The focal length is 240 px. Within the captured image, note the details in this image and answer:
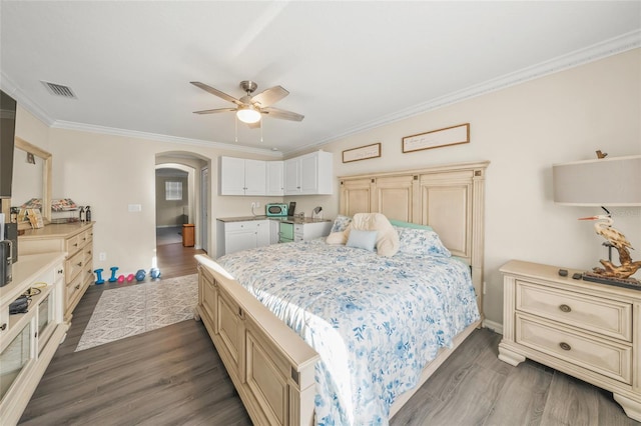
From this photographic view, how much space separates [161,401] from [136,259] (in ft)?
11.2

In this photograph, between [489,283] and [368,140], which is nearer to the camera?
[489,283]

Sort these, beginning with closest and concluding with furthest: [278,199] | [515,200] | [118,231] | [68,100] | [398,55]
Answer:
[398,55] → [515,200] → [68,100] → [118,231] → [278,199]

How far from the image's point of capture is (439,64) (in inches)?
81.7

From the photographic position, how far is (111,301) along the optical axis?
3139 mm

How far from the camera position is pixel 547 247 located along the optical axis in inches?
84.7

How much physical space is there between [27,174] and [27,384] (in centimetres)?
255

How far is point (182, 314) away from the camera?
2.80 metres

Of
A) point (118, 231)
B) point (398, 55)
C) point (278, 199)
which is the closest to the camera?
point (398, 55)

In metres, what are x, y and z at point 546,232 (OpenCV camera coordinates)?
(2.02, 0.17, 2.15)

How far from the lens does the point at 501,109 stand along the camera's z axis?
2.39 m

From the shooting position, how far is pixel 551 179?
211 cm

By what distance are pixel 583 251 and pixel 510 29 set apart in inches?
72.0

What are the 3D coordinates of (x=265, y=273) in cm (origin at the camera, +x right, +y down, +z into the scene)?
(-43, 48, 189)

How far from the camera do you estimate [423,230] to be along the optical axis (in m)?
2.71

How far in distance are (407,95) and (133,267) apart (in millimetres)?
5015

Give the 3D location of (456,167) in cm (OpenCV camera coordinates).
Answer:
(148, -50, 263)

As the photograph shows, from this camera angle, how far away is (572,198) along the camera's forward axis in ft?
5.70

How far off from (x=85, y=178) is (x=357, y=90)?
14.1 ft

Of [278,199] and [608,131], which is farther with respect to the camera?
[278,199]

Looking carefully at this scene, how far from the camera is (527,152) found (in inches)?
88.4

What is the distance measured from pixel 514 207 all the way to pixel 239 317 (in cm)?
262
